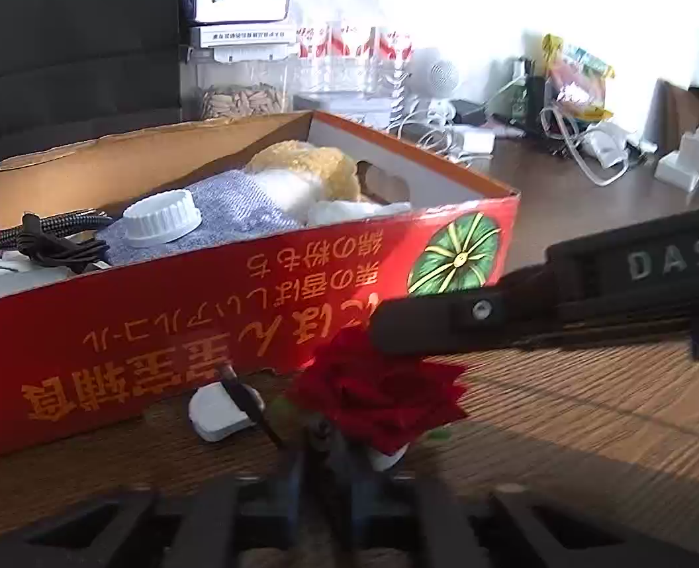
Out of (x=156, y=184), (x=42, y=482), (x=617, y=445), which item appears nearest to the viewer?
(x=42, y=482)

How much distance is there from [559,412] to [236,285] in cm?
15.3

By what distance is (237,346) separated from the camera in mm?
192

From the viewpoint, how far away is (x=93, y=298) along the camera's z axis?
148 millimetres

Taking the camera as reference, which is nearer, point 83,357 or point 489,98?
point 83,357

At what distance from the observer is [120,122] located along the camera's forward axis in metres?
0.452

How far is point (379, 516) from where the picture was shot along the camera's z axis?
0.283ft

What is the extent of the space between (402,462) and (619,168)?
27.21 inches

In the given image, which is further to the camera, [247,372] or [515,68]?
[515,68]

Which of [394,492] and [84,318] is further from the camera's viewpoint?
[84,318]

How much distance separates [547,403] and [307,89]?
498 mm

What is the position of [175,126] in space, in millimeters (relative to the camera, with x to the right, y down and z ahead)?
(-130, -122, 347)

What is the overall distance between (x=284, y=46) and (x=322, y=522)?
0.459 metres

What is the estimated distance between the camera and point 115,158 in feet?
1.094

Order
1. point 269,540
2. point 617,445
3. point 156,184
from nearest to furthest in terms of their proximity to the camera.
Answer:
point 269,540, point 617,445, point 156,184

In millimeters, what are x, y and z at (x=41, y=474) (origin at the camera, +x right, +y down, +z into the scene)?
(-117, 70, 152)

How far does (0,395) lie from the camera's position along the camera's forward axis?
142 mm

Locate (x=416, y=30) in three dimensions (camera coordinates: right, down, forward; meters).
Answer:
(0.102, -0.378, 0.664)

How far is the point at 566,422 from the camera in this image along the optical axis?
7.95 inches

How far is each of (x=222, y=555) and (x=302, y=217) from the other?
243 mm

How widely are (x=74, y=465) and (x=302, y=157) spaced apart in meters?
0.228

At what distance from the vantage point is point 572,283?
0.343ft

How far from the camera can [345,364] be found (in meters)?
0.164
